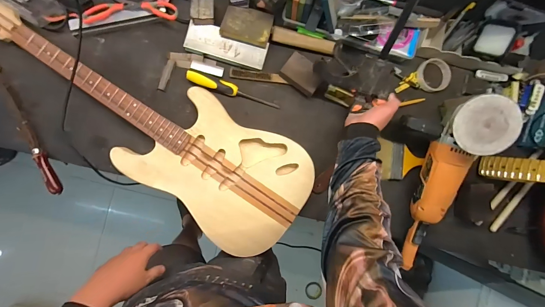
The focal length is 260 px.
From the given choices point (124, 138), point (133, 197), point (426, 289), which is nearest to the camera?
point (124, 138)

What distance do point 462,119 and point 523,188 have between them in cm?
40.2

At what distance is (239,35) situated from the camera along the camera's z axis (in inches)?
25.10

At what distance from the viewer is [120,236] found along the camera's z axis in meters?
1.428

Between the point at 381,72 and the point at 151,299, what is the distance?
59.7cm

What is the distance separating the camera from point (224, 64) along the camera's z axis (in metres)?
0.669

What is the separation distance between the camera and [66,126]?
2.071ft

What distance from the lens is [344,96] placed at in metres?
0.698

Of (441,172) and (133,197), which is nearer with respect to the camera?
(441,172)

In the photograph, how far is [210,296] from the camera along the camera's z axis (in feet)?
1.221

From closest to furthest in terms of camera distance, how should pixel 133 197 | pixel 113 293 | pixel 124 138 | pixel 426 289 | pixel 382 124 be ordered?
1. pixel 113 293
2. pixel 382 124
3. pixel 124 138
4. pixel 426 289
5. pixel 133 197

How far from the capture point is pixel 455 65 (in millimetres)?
705

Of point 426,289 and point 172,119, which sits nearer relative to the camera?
point 172,119

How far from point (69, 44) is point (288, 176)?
0.625 m

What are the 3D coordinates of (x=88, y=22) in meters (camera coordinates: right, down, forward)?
(-0.447, -0.316, 0.630)

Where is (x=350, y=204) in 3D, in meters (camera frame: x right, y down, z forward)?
(0.139, 0.091, 0.464)

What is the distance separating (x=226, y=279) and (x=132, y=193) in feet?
3.868

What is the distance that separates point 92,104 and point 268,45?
45.8cm

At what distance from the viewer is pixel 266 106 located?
68.2 cm

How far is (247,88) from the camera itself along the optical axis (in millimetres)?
671

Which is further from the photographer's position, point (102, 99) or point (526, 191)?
point (526, 191)

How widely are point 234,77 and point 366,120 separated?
0.341m

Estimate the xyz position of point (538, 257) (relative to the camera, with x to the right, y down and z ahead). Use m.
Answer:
(0.707, 0.277, 0.690)
